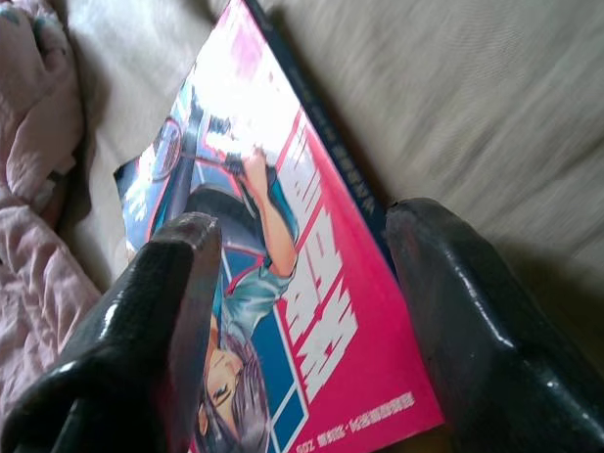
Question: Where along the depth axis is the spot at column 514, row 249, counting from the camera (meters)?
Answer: 0.092 meters

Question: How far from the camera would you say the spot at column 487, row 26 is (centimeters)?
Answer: 10.5 centimeters

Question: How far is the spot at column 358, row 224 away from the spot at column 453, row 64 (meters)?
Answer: 0.054 meters

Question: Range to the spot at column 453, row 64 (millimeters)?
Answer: 111 millimeters

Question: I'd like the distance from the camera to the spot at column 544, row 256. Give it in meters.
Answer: 0.087 meters

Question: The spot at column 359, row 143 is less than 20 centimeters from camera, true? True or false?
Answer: true

